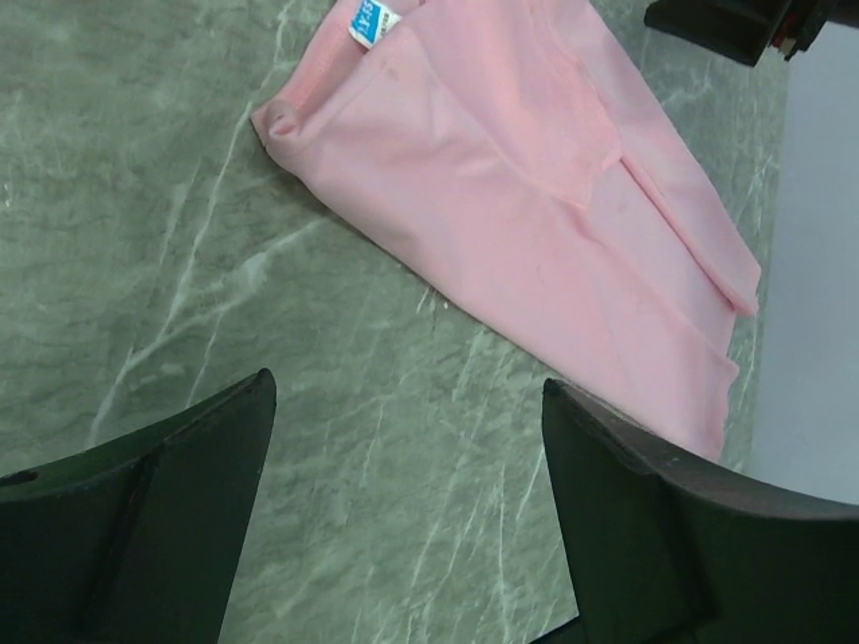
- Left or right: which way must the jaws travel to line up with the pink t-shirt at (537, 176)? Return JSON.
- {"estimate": "right"}
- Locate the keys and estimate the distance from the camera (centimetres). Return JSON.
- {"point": null, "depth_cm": null}
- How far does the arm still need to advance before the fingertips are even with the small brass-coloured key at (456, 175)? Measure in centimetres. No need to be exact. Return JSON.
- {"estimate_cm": null}
